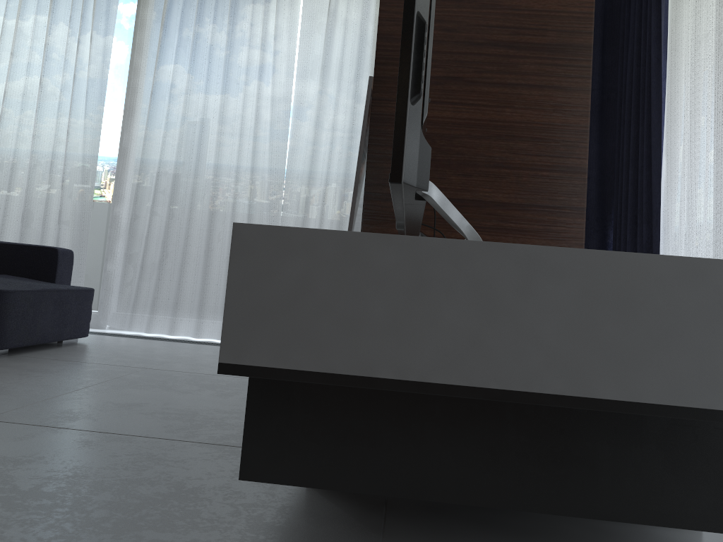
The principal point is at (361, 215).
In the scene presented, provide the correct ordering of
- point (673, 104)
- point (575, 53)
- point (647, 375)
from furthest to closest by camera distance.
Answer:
point (673, 104), point (575, 53), point (647, 375)

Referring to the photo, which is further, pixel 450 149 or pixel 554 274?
pixel 450 149

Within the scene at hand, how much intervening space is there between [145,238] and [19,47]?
1655 millimetres

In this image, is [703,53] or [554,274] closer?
[554,274]

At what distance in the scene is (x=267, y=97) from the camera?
4.13m

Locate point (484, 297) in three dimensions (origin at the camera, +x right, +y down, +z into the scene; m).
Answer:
(0.16, 0.11, 0.81)

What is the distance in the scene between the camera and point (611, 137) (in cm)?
391

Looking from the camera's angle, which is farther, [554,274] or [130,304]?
[130,304]

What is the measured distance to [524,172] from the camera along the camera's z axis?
7.36ft

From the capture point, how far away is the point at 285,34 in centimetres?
416

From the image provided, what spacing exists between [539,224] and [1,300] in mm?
2213

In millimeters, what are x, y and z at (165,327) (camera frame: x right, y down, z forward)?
(-1256, 716, 3997)

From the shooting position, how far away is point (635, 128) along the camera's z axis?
350cm

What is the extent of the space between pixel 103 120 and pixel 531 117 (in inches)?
126

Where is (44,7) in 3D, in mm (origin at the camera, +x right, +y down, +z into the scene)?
(-2230, -1462, 4382)

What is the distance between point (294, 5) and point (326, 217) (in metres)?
1.44

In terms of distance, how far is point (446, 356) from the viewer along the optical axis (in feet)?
2.64

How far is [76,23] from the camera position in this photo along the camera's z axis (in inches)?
171

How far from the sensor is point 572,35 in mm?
2289

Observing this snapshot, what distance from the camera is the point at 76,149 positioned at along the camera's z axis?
4.23m

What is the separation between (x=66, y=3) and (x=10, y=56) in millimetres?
523

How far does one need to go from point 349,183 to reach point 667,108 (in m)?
1.85

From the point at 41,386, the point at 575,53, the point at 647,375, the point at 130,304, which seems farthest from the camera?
the point at 130,304
